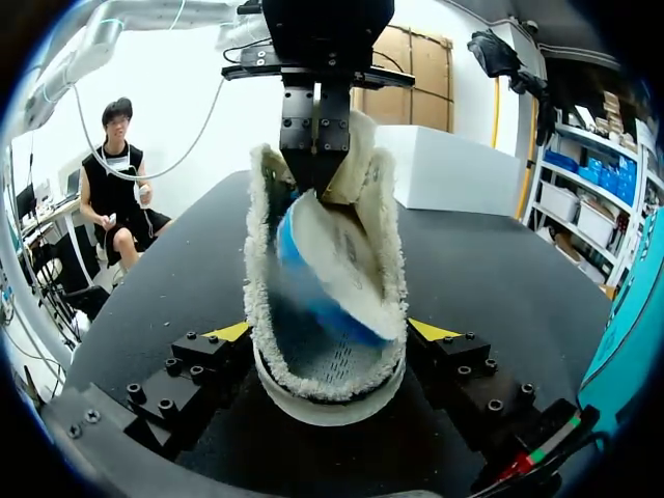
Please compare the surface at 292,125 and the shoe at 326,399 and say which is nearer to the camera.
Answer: shoe at 326,399
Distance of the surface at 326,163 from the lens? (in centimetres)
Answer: 13.5
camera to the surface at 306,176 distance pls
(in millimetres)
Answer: 137
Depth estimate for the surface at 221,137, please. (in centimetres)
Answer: 126.7
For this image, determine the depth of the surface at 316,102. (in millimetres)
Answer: 124
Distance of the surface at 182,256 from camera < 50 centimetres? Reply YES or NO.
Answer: YES.
